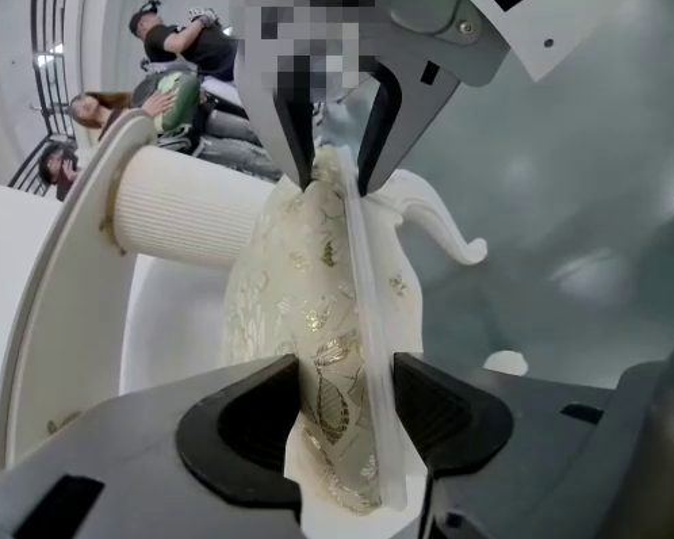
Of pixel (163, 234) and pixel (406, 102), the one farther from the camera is pixel (163, 234).
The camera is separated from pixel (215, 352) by 66.9 cm.
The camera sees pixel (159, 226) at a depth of 35.6 cm.
